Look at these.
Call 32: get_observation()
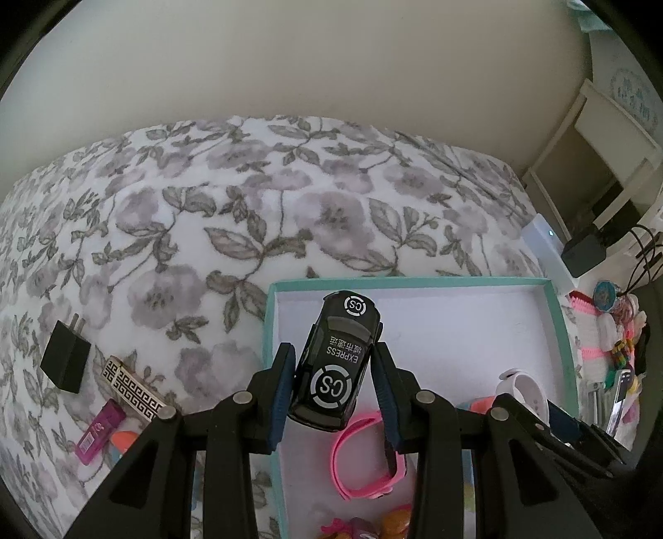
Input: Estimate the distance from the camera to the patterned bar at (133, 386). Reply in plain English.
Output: The camera's distance to the patterned bar at (133, 386) comes out to 12.9cm.
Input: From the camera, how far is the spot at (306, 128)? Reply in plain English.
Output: The range from the camera to the spot at (306, 128) is 29.4cm.
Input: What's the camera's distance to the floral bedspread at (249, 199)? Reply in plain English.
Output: Judging by eye, the floral bedspread at (249, 199) is 21.4cm from the camera.
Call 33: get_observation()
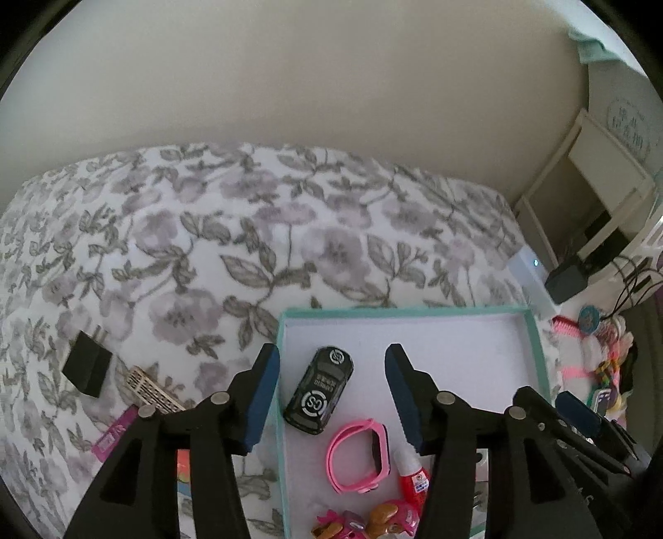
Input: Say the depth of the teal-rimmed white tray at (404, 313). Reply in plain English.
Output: Along the camera's viewing axis, the teal-rimmed white tray at (404, 313) is 21.9cm out.
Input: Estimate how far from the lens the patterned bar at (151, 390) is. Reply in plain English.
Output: The patterned bar at (151, 390) appears at a camera distance of 15.8cm.
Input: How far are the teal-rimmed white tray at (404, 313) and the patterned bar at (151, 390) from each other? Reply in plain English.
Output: distance from the teal-rimmed white tray at (404, 313) to the patterned bar at (151, 390) is roughly 22.9cm
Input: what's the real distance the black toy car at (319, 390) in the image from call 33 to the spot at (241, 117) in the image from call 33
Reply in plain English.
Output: The vector from the black toy car at (319, 390) in the image from call 33 to the spot at (241, 117) in the image from call 33 has a length of 40.8cm.
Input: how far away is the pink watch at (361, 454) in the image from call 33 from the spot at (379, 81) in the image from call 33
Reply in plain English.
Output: A straight line from the spot at (379, 81) in the image from call 33 to the pink watch at (361, 454) in the image from call 33 would be 46.7cm long.
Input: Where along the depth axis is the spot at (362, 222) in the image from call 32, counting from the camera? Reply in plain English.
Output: The distance from the camera to the spot at (362, 222) in the image from call 32 is 22.8cm.
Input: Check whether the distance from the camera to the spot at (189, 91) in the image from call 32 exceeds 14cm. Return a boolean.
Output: true
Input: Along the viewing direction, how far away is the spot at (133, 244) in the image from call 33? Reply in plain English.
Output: The spot at (133, 244) in the image from call 33 has a depth from the camera of 22.1cm.
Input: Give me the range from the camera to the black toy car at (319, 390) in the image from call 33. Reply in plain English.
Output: The depth of the black toy car at (319, 390) in the image from call 33 is 17.0cm.
